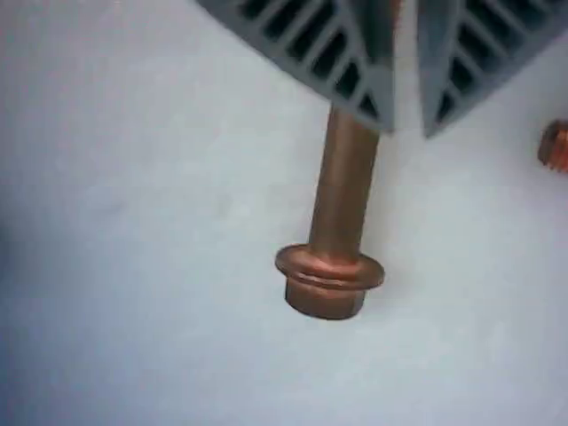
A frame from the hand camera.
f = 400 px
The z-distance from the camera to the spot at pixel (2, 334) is 0.17 metres.
